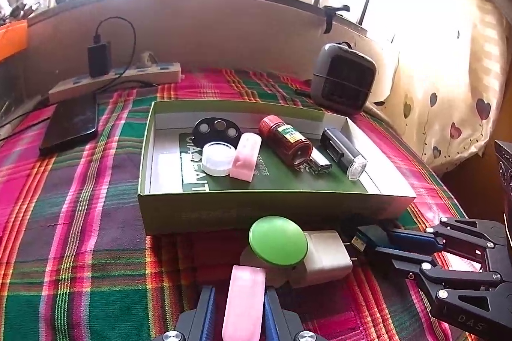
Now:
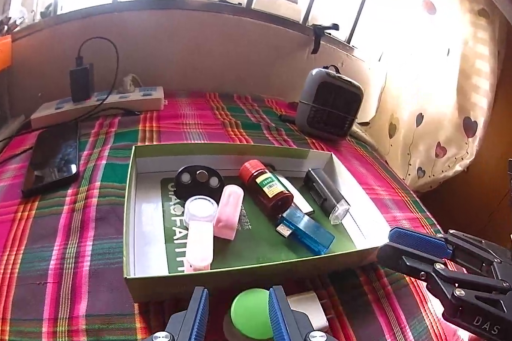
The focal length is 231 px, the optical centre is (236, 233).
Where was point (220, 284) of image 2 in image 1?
[238, 214]
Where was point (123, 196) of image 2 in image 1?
[140, 147]
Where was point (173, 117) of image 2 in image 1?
[191, 87]
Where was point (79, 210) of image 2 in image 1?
[96, 160]
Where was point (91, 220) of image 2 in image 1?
[108, 168]
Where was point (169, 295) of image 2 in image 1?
[183, 224]
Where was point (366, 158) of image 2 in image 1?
[382, 132]
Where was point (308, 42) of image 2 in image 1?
[321, 22]
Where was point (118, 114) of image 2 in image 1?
[136, 86]
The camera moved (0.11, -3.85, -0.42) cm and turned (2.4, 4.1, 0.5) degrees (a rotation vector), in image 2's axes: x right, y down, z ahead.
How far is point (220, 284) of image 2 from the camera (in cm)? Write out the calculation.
In image 1: (238, 214)
Lens distortion: small
Corrected for the turn = (238, 214) rotated by (-2.4, -4.1, -0.5) degrees = (221, 224)
Disparity in y = 224 - 284 = -60 px
Pixels from centre = 224 - 233 = -9 px
Depth = (focal length * move down - pixels from centre * move ahead) / disparity = (231 * (-3.85) - (-9) * (-0.42)) / (-60) = (-889.35 - 3.78) / (-60) = -893.13 / (-60) = 14.9 cm
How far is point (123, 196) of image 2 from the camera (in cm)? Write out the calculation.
In image 1: (140, 147)
Lens distortion: too large to triangulate
Depth: about 20.0 cm
